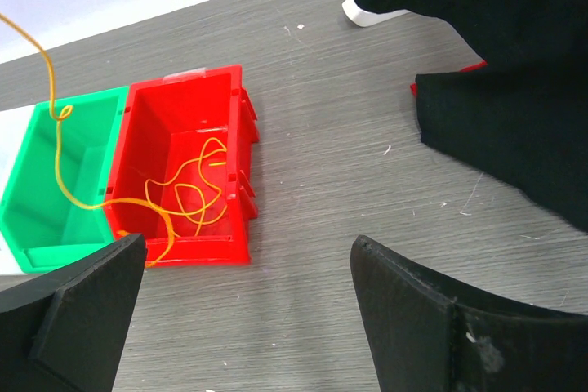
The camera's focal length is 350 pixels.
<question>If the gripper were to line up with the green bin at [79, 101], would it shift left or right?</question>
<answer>Left.</answer>
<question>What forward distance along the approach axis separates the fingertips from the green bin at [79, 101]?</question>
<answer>24.2 cm.</answer>
